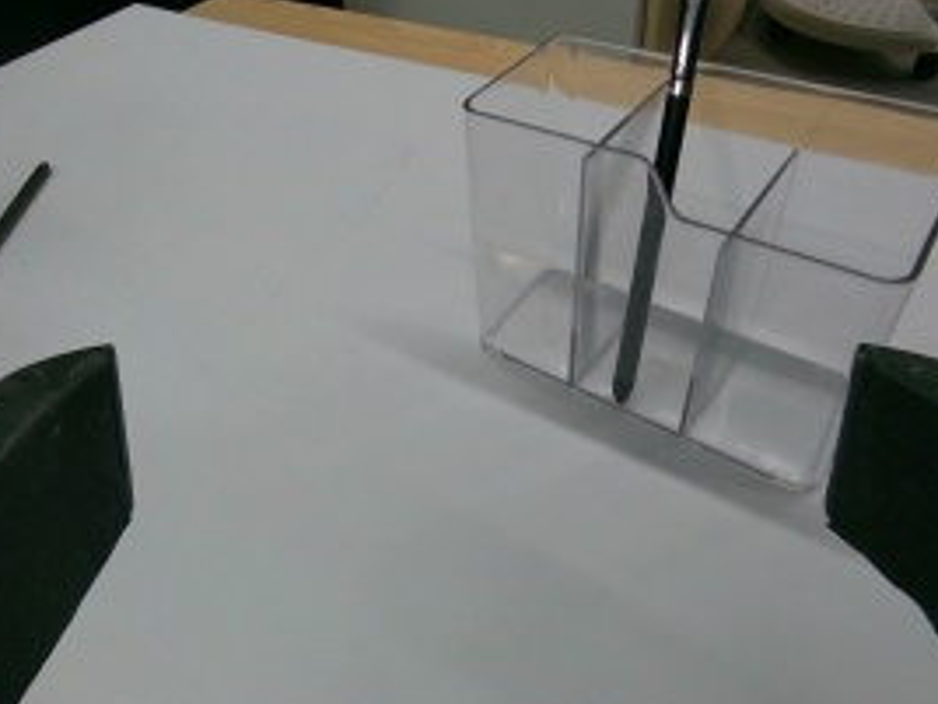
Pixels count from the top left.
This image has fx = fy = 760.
### right or left: to end up in the horizontal centre of the frame, which way does the holder at pixel column 824, row 169 move?
Left

### Is the holder at pixel column 824, row 169 narrow enough for the fingers, given they open to 70 millimeters?
No

